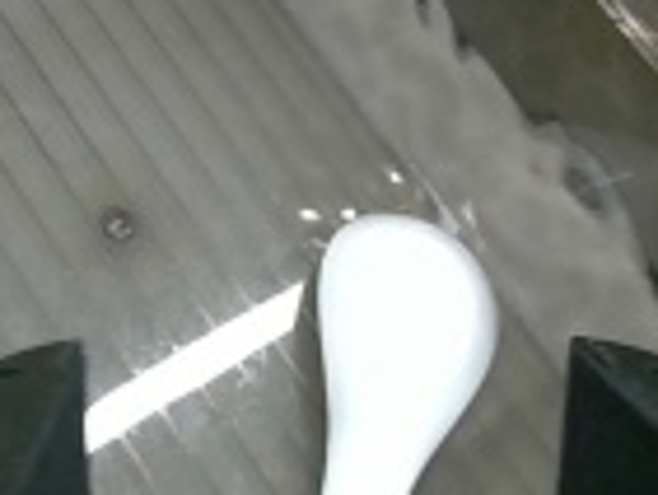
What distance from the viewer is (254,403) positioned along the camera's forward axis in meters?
0.214

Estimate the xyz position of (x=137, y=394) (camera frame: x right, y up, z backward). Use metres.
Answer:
(-0.040, -0.031, -0.207)

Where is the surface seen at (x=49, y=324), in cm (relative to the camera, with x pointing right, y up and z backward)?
(-5.9, -1.6, -20.8)

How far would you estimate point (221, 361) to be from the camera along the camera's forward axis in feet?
0.711

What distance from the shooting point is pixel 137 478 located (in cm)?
19.9

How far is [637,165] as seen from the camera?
20.3 centimetres

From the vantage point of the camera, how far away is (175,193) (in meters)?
0.233

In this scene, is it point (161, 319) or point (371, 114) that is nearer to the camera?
point (161, 319)

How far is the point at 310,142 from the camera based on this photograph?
25.1 cm

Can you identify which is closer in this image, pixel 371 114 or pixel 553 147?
pixel 553 147

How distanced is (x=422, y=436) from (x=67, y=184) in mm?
96

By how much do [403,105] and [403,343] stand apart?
6.6cm

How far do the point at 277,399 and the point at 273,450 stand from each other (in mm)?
12

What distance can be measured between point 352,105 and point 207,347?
0.256ft

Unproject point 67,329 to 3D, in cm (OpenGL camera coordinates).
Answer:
(-5.5, -1.7, -20.9)

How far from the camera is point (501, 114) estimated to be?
226 millimetres

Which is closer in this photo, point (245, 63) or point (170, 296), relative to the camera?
point (170, 296)

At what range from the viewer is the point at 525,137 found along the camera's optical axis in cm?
22.4

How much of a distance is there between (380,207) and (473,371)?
5.1 centimetres

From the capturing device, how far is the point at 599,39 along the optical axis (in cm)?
19.9

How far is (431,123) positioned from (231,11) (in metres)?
0.060
